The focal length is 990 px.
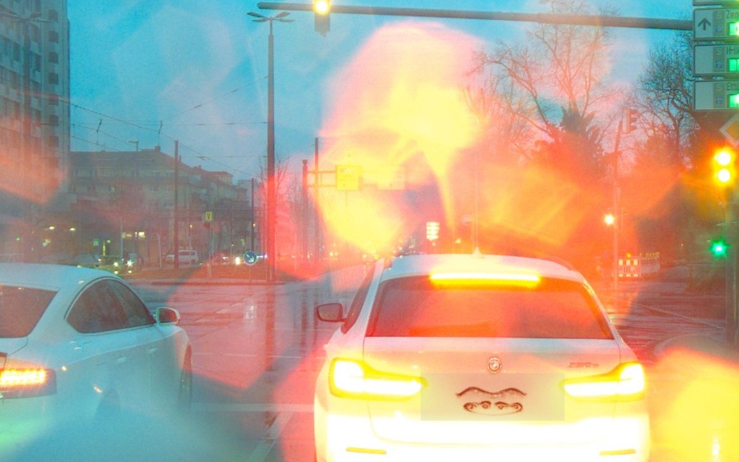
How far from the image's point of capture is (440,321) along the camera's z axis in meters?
4.86

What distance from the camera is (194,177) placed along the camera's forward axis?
48.8 meters

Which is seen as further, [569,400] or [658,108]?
[658,108]

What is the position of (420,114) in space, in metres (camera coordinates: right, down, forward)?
(3.52, -7.72, 68.94)

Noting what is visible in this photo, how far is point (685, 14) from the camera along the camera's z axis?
53.1ft

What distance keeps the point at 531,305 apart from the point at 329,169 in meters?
64.8

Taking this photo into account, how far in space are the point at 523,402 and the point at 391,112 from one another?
213 ft

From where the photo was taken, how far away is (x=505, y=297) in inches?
192

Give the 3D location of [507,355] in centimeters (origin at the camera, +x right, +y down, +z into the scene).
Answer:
(67, 58, 480)

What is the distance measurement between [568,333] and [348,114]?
64874 millimetres

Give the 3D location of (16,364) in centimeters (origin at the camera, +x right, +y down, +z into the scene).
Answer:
(-181, 65, 519)

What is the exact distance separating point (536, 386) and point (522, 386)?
8 cm

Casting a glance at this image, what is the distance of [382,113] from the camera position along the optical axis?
227 ft

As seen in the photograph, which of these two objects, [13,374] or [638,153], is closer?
[13,374]

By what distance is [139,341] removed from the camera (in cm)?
695

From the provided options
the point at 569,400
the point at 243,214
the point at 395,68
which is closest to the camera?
the point at 569,400

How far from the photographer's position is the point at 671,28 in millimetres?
16287

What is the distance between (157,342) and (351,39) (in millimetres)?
62613

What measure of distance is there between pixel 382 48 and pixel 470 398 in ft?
213

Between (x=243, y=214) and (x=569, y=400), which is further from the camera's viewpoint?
(x=243, y=214)

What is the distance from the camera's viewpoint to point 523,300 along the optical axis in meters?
4.85

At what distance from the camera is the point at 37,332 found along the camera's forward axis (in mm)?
5528

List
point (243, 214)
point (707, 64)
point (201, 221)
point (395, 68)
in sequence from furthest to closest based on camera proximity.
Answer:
point (395, 68), point (201, 221), point (243, 214), point (707, 64)
